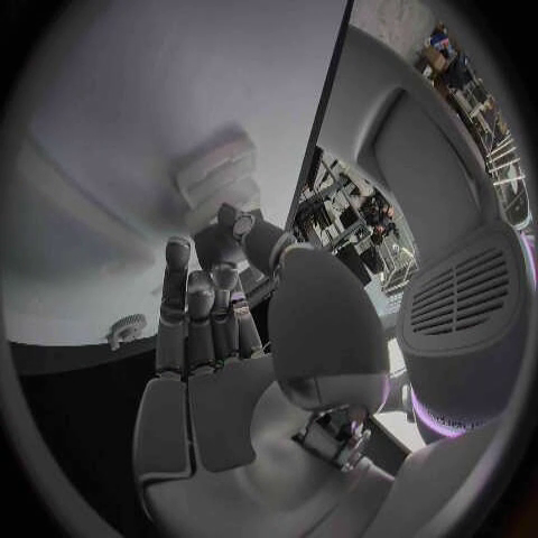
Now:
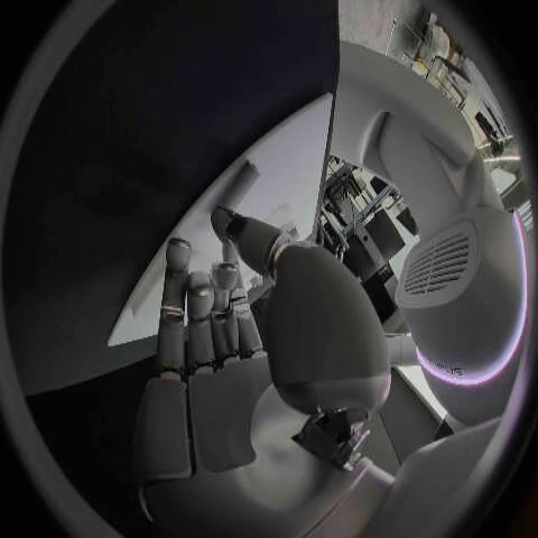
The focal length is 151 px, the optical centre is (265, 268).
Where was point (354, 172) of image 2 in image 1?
[326, 202]
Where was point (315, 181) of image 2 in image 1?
[303, 130]
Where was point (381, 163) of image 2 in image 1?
[378, 166]
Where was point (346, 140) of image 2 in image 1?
[342, 124]
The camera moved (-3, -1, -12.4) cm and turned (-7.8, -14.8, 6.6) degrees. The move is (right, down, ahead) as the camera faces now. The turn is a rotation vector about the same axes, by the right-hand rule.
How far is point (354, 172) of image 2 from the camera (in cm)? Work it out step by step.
In image 1: (326, 202)
Lens distortion: too large to triangulate
Estimated depth ~ 112.1 cm
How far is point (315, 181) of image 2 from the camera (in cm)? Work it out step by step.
In image 1: (303, 130)
Lens distortion: too large to triangulate
Estimated depth ~ 21.0 cm
